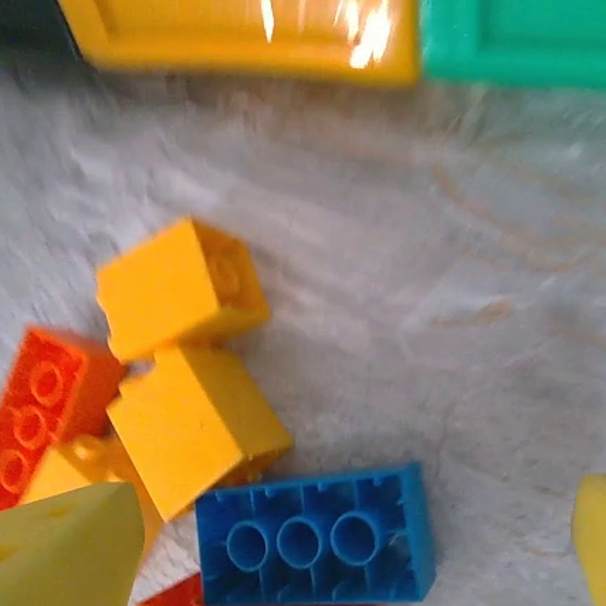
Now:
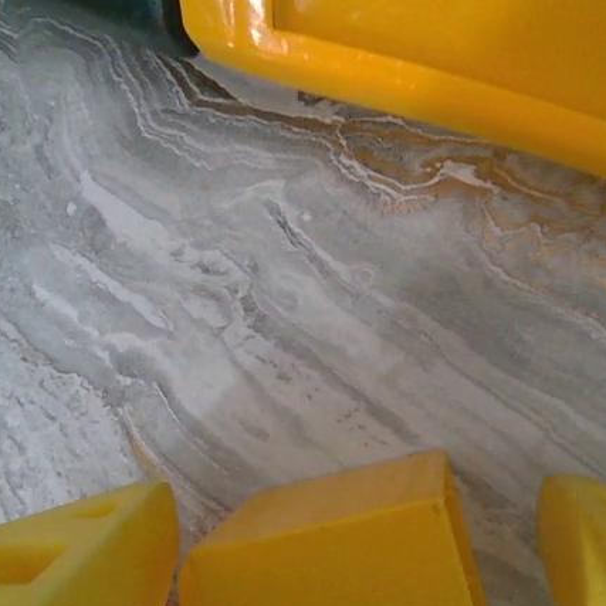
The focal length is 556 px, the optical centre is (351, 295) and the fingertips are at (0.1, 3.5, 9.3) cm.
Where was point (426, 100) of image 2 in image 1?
[178, 57]
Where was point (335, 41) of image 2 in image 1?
[140, 37]
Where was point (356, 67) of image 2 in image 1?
[150, 49]
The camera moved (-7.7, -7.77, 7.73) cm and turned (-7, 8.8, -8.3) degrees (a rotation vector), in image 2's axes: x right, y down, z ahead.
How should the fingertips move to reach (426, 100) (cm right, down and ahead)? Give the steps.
Match in image 1: (178, 57)
Lens distortion: small
With the camera's turn undone = (178, 57) rotated by (7, -8.8, 8.3) degrees = (111, -79)
Shift in x = 111 - 426 = -315 px
Pixels from centre = 111 - 351 = -240 px
Depth = (focal length * move right - pixels from centre * move ahead) / shift = (556 * (-7.7) - (-240) * 7.73) / (-315) = (-4281.2 - (-1855.2)) / (-315) = -2426 / (-315) = 7.7 cm
Right of the camera = (x - centre x) * depth / focal length = (426 - 351) * 7.7 / 556 = 1.0 cm
Down from the camera = (y - centre y) * depth / focal length = (100 - 295) * 7.7 / 556 = -2.7 cm
Offset = (right, down, depth) - fingertips = (1.0, -2.7, 7.7) - (0.1, 3.5, 9.3) = (0.9, -6.2, -1.6) cm
If I closed now, would that point be between the fingertips? no
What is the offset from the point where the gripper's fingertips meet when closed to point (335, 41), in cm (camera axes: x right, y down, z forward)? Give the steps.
Match in image 1: (140, 37)
Lens distortion: small
With the camera's turn undone = (140, 37) rotated by (7, -8.8, 8.3) degrees = (67, -114)
Shift in x = 67 - 335 = -268 px
Pixels from centre = 67 - 351 = -284 px
Depth = (focal length * move right - pixels from centre * move ahead) / shift = (556 * (-7.7) - (-284) * 7.73) / (-268) = (-4281.2 - (-2195.32)) / (-268) = -2085.88 / (-268) = 7.8 cm
Right of the camera = (x - centre x) * depth / focal length = (335 - 351) * 7.8 / 556 = -0.2 cm
Down from the camera = (y - centre y) * depth / focal length = (41 - 295) * 7.8 / 556 = -3.6 cm
Offset = (right, down, depth) - fingertips = (-0.2, -3.6, 7.8) - (0.1, 3.5, 9.3) = (-0.3, -7.1, -1.5) cm
If I closed now, would that point be between the fingertips? no
